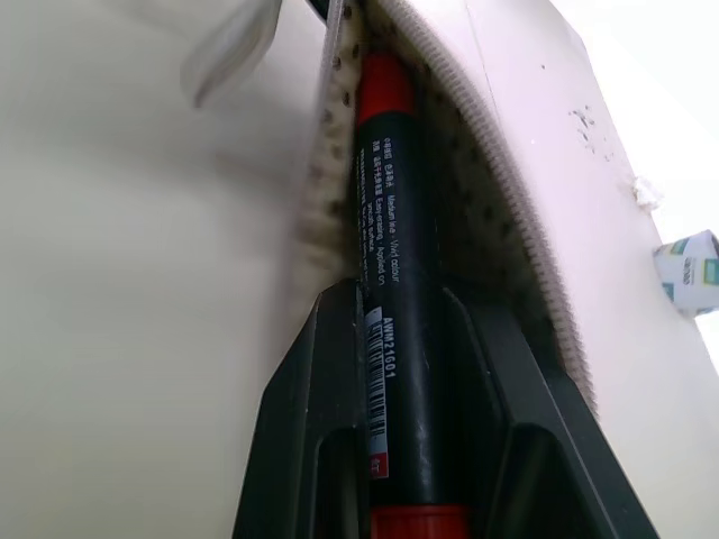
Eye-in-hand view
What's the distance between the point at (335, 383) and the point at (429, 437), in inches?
0.8 in
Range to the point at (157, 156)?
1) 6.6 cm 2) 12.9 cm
2)
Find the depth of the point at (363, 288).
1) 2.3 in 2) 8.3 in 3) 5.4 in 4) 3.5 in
4)
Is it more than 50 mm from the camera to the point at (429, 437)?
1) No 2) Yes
2)
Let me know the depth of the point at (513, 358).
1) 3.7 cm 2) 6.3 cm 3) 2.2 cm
2)
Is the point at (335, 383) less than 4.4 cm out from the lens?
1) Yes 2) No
2)
